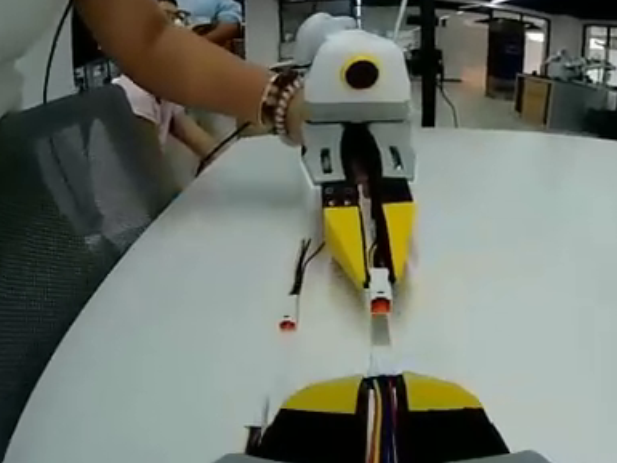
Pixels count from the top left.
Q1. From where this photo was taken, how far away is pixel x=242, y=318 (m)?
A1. 0.212 m.

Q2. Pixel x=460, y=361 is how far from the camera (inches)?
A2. 6.2 in.

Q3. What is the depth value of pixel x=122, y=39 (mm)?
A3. 295 mm.

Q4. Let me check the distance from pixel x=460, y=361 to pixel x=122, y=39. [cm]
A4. 43.2 cm.

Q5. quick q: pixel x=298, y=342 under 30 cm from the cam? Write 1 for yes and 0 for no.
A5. 1

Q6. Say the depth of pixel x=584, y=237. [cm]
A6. 23.5 cm.

